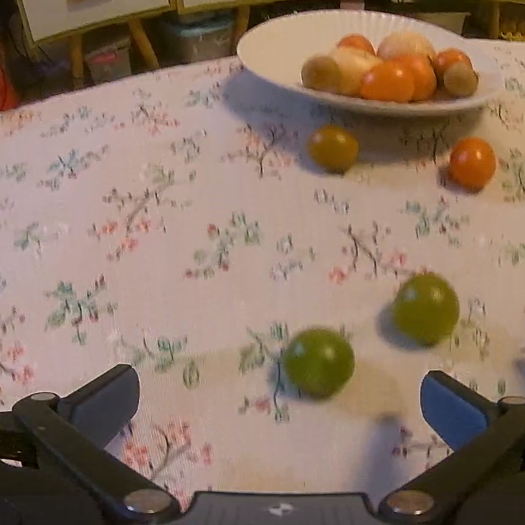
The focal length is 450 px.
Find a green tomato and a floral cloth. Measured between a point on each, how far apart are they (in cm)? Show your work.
Green tomato: pixel (318, 357), depth ≈ 16.5 cm
Floral cloth: pixel (155, 223), depth ≈ 24.5 cm
Difference in the image plane ≈ 10.4 cm
Depth difference = 24.5 - 16.5 = 8.0 cm
Straight-line distance = sqrt(difference in the image plane^2 + depth difference^2) = sqrt(10.4^2 + 8.0^2) = 13.1 cm
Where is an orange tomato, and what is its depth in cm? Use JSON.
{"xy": [388, 82], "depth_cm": 27.1}
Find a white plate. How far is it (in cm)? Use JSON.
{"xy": [271, 50], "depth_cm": 33.9}
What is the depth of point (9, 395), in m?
0.172
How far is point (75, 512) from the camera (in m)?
0.052
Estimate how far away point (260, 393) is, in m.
0.177
